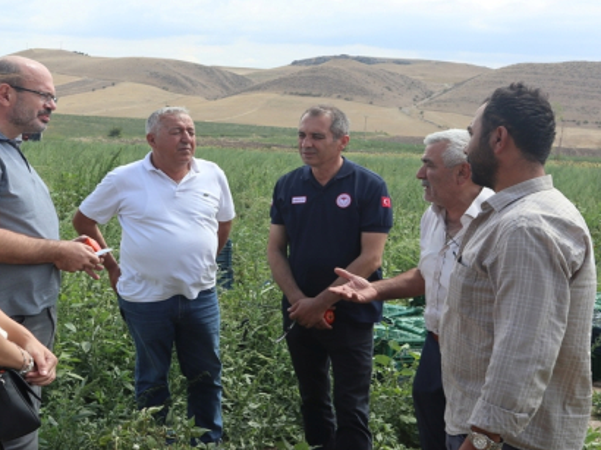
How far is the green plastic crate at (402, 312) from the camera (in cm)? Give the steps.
Edge pixels: (382, 313), (423, 308)
Real size ≈ 34.5 cm
Apparent size = √((423 − 382)² + (313 − 308)²) = 41 px
Focal length ≈ 760 px
Distance from the camera = focal length × real size / apparent size = 760 × 34.5 / 41 = 639.5 cm
